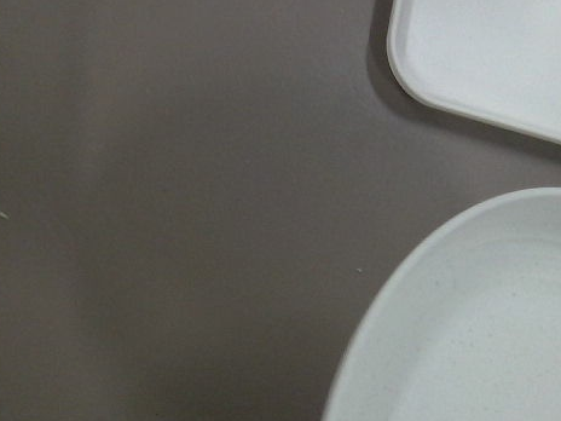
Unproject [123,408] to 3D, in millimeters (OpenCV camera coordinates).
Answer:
(-70, 89, 249)

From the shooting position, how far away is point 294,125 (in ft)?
0.924

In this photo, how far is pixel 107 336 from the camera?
0.250 meters

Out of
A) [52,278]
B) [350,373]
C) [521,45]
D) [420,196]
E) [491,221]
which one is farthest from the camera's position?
[521,45]

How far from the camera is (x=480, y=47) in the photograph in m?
0.314

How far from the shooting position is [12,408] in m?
0.236

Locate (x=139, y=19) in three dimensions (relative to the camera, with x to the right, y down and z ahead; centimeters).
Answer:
(-6.6, -8.9, 26.5)

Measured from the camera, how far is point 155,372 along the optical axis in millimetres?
255

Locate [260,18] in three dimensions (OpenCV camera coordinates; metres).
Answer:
(-0.010, -0.095, 0.282)

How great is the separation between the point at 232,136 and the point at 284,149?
2.7 cm

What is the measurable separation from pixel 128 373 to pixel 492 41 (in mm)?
259

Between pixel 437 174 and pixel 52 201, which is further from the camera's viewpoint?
pixel 437 174

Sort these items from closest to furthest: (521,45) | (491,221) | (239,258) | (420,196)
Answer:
(491,221) → (239,258) → (420,196) → (521,45)

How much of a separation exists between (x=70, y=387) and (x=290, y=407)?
10.3 centimetres

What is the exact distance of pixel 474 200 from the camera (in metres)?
0.309

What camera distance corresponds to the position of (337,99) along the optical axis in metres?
0.290

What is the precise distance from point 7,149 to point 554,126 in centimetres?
28.7

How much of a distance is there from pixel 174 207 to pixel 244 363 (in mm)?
81

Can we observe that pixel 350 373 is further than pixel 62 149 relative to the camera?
No

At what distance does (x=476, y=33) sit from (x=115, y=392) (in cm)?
26.4

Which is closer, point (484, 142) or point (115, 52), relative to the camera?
point (115, 52)

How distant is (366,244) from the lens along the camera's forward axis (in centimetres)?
28.8

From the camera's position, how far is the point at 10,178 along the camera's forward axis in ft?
0.798
